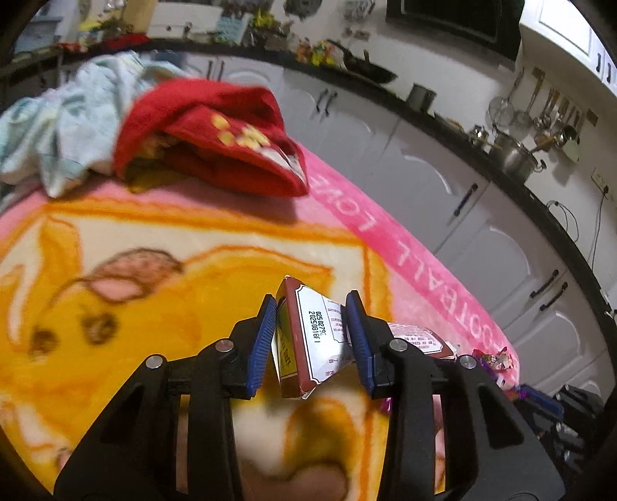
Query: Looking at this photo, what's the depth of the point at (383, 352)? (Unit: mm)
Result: 76 mm
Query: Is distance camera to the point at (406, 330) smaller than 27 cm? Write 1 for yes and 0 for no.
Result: 1
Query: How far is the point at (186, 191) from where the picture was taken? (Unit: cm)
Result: 23.3 cm
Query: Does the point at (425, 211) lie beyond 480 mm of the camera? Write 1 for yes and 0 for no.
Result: 1
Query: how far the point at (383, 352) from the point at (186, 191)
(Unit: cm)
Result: 24.6 cm
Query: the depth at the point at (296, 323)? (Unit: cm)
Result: 10.3 cm
